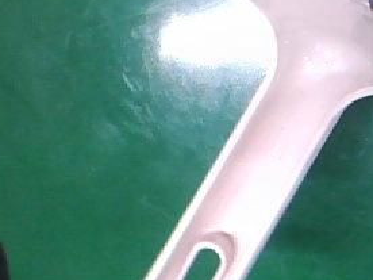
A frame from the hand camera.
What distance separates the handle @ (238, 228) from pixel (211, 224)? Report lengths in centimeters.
1.0
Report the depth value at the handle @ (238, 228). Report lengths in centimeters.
24.2
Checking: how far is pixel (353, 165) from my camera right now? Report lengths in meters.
0.298
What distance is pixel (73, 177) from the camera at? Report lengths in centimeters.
36.5
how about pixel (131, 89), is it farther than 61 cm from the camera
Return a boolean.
false
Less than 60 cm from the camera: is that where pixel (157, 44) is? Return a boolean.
true
